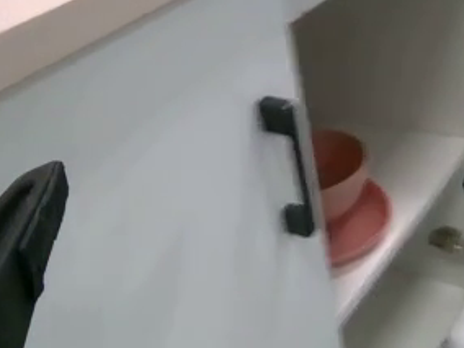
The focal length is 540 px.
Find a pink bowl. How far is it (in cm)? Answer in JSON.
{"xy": [337, 146], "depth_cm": 65.9}
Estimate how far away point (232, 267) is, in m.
0.338
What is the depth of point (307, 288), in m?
0.422
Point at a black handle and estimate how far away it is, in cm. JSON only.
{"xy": [275, 107], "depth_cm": 32.3}
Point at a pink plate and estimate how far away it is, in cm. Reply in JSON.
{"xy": [358, 227], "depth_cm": 60.3}
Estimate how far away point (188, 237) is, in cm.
30.0
